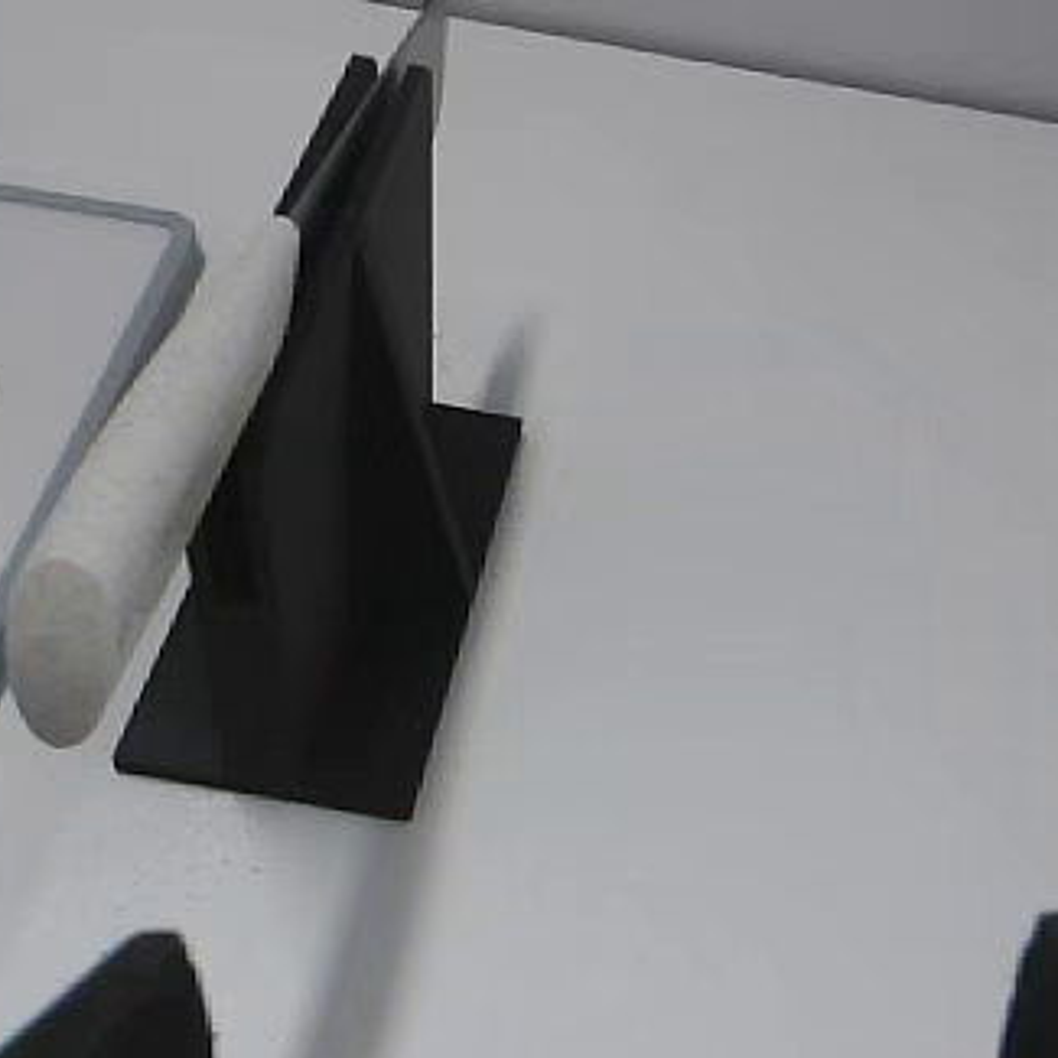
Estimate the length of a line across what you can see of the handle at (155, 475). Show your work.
True span ≈ 2.2 cm
Opposite edges: (93, 443), (206, 501)
Span in the image = √((206 - 93)² + (501 - 443)²) = 127 px
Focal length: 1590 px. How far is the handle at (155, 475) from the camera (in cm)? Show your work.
Distance from the camera = focal length × true span / span in the image = 1590 × 2.2 / 127 = 27.5 cm
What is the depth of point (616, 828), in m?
0.417
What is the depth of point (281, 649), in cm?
36.9
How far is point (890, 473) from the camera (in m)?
0.512
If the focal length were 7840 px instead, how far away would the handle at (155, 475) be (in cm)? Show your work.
Distance from the camera = focal length × true span / span in the image = 7840 × 2.2 / 127 = 135.8 cm
